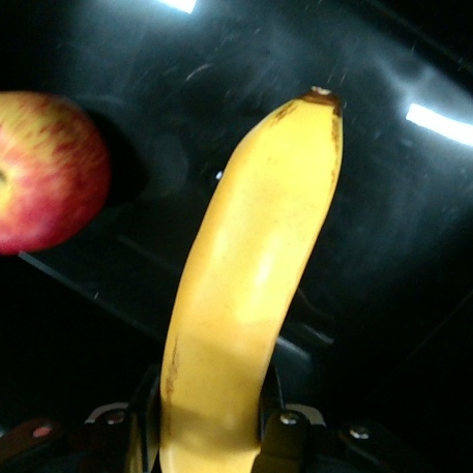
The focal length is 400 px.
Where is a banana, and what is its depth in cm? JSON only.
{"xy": [265, 216], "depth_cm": 12.1}
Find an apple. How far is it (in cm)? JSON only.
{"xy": [17, 163], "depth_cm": 16.0}
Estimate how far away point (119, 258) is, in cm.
23.9
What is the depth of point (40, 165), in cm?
16.2
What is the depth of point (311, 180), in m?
0.120
